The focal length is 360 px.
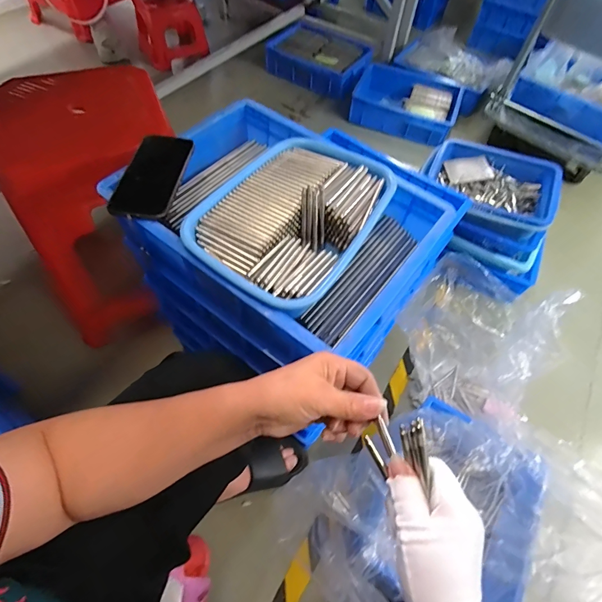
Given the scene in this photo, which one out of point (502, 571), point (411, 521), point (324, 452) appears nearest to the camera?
point (411, 521)

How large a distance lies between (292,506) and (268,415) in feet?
1.70

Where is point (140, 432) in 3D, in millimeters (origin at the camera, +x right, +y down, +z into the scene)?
(-137, 113, 313)

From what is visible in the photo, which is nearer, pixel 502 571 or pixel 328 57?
pixel 502 571

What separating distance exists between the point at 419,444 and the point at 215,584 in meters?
0.62

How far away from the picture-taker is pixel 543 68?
4.105 feet

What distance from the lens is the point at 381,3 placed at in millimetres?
2085

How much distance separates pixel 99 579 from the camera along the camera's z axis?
13.99 inches

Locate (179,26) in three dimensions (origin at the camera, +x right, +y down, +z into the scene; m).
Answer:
(-0.535, -1.214, 1.611)

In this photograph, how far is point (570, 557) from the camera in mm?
538

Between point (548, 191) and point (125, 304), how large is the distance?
105.5 cm

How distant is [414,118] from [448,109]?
0.661 ft

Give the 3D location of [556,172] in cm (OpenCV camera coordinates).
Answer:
(64.3, -32.3, 91.7)

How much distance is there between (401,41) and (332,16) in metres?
0.46

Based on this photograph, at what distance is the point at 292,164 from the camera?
1.828ft

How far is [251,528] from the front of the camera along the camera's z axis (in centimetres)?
72.0

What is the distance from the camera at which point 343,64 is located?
1604 millimetres

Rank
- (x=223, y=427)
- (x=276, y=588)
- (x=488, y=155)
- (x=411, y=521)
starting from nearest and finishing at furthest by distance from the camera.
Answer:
(x=411, y=521) < (x=223, y=427) < (x=276, y=588) < (x=488, y=155)

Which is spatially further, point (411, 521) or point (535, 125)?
point (535, 125)

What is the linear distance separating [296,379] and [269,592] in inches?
22.95

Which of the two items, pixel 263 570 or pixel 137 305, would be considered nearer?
pixel 263 570

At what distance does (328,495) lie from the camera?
62.6 cm

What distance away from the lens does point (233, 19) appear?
1.97m
